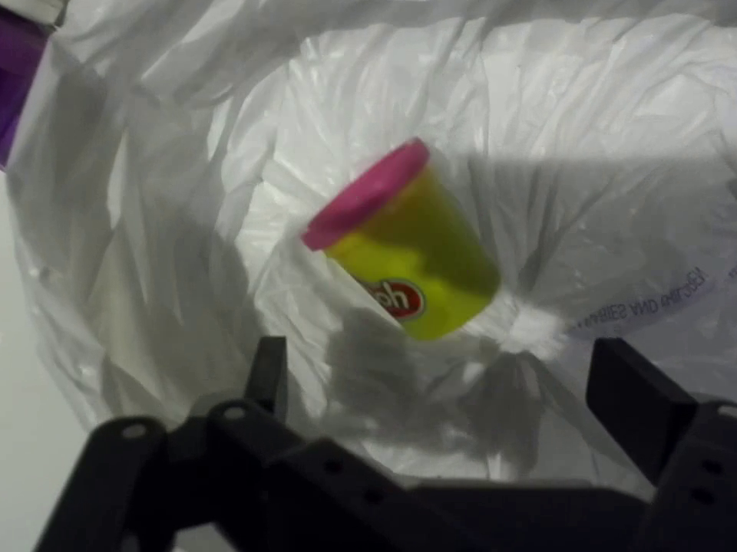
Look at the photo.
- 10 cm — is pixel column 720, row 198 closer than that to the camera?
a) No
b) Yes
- a
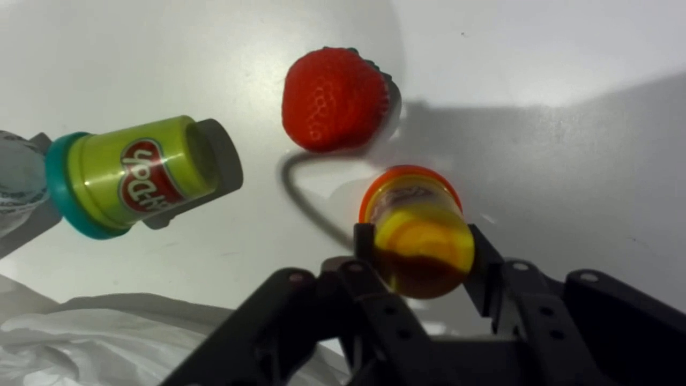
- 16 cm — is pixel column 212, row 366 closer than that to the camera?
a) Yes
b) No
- a
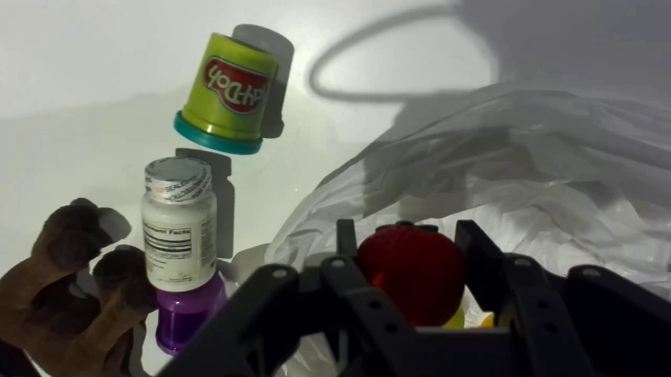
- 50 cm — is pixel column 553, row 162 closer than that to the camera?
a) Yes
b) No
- a
